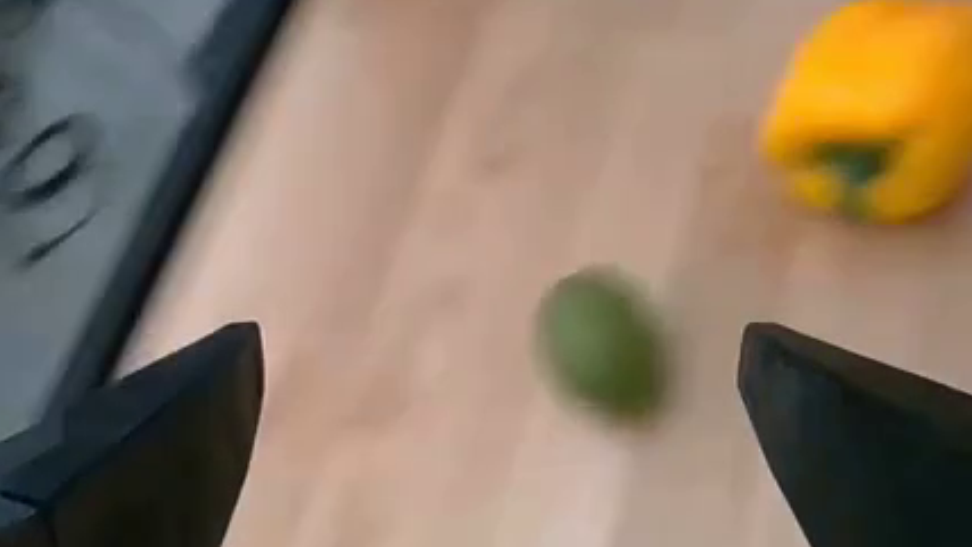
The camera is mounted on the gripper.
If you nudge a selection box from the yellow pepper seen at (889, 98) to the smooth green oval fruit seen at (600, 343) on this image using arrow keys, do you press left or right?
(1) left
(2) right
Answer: (1)
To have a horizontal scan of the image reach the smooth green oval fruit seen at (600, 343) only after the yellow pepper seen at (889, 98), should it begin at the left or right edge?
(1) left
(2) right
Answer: (2)
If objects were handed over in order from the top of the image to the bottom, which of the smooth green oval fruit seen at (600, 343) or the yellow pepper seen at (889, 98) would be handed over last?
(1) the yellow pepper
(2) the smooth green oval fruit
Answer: (2)
